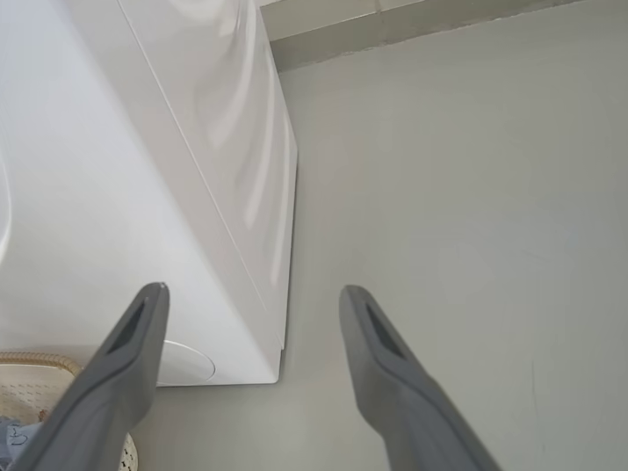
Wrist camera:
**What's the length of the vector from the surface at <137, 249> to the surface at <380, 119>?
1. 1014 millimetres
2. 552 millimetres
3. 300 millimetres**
2. 552 millimetres

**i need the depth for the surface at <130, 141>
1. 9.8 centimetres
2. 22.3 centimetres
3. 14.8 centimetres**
2. 22.3 centimetres

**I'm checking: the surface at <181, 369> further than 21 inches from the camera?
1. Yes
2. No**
2. No

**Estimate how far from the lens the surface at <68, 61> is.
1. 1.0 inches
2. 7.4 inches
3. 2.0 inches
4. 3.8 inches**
2. 7.4 inches

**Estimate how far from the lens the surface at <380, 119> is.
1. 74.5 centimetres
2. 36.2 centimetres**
1. 74.5 centimetres

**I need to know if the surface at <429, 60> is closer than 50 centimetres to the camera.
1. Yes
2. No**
2. No

